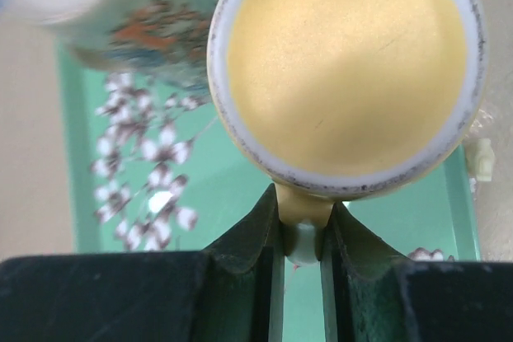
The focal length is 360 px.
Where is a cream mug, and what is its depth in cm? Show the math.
Location: (347, 49)
Opposite edges: (228, 133), (481, 10)
Apparent size = √((481 − 228)² + (133 − 10)²) = 281 px
Physical size ≈ 6.1 cm
Depth = focal length × physical size ÷ apparent size = 360 × 6.1 ÷ 281 = 7.8 cm
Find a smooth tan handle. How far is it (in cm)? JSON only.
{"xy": [303, 209], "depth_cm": 10.6}
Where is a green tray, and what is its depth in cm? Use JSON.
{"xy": [425, 220], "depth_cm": 23.6}
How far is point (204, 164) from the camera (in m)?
0.280
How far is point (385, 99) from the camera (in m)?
0.076
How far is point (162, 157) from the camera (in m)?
0.290
